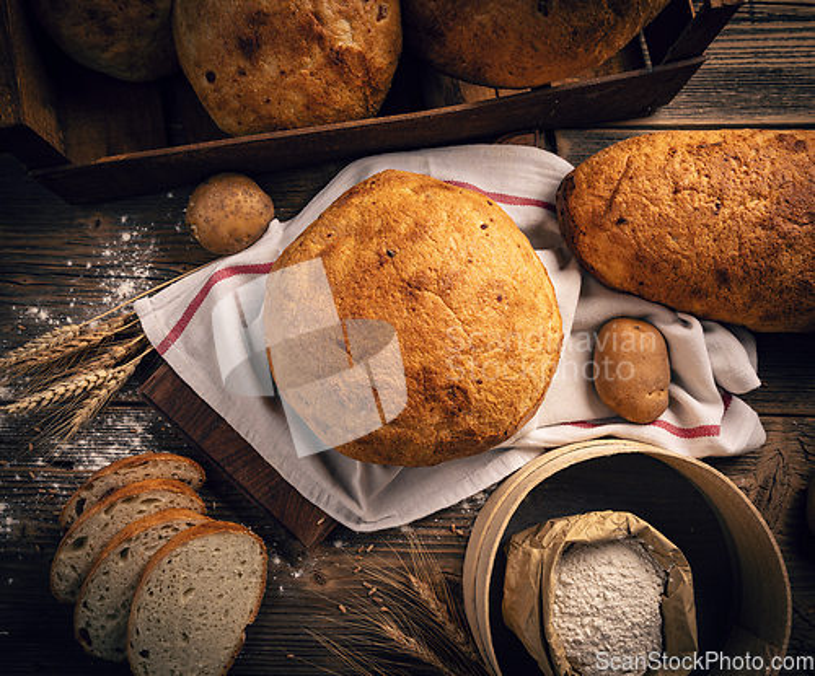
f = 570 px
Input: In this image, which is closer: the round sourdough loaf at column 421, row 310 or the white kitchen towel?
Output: the round sourdough loaf
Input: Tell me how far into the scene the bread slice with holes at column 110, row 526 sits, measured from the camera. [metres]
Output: 0.483 m
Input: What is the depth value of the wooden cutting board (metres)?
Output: 0.485 m
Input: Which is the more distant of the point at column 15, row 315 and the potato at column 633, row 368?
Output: the point at column 15, row 315
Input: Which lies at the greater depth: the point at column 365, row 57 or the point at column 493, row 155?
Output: the point at column 493, row 155
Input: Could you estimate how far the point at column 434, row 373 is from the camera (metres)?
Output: 0.395 m
